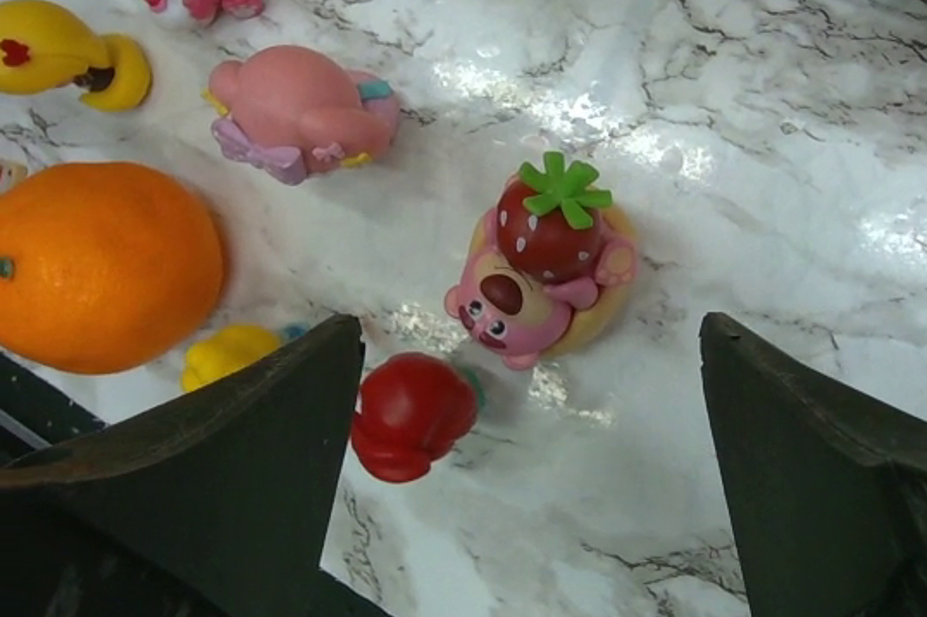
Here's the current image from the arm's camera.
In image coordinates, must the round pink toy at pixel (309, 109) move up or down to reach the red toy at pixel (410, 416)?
down
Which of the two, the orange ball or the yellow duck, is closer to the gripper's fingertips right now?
orange ball
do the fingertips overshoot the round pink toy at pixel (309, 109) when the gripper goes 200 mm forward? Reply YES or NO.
YES.
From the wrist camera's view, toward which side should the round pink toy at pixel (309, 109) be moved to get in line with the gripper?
right
